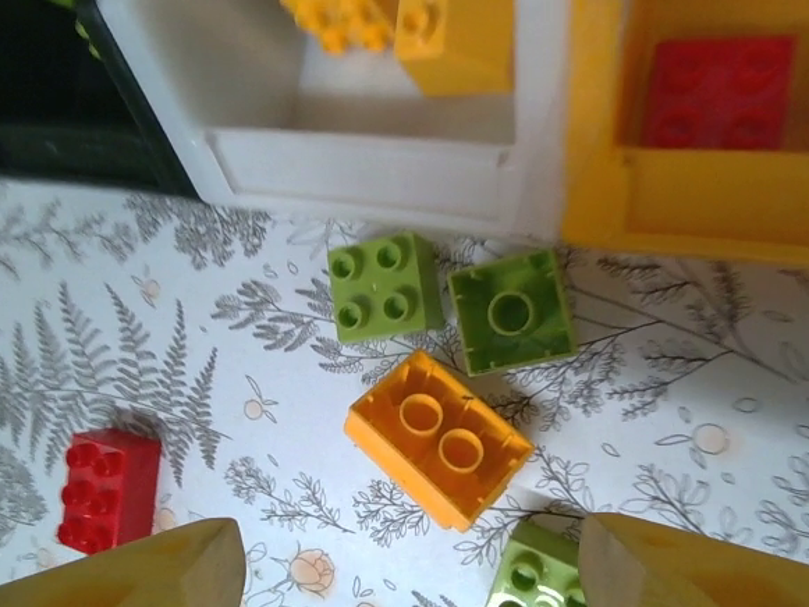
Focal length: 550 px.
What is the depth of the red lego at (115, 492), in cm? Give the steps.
Actual size ~ 3.6 cm
Endpoints: (63, 487), (154, 496)
Size in the image = sqrt((154 - 63)**2 + (496 - 487)**2) = 91 px
Distance = focal length * actual size / size in the image = 550 * 3.6 / 91 = 21.8 cm
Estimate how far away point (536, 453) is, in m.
0.175
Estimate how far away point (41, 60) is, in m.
0.234
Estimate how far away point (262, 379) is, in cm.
21.4
